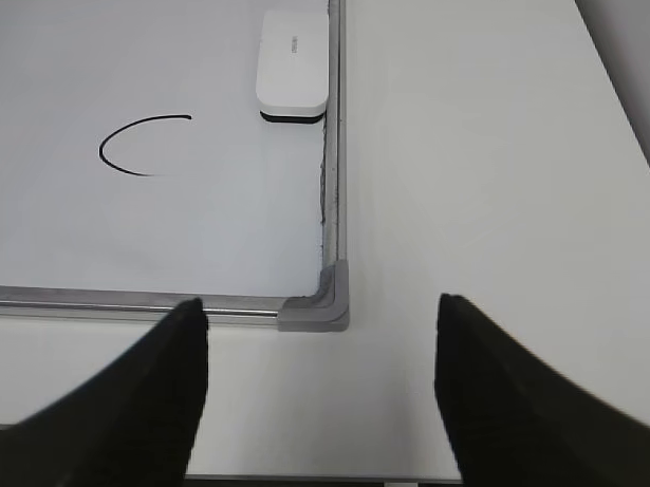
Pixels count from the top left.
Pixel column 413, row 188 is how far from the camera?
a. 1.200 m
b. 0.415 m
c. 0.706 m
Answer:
b
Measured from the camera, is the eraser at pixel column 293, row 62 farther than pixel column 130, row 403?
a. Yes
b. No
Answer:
a
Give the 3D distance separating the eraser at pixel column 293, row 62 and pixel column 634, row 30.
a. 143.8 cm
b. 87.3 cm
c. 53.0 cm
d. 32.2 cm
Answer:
d
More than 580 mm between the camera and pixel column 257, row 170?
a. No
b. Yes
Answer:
a
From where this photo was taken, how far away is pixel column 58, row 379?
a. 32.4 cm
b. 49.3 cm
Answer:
a
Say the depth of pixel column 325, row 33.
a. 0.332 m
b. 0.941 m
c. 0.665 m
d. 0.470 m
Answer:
d
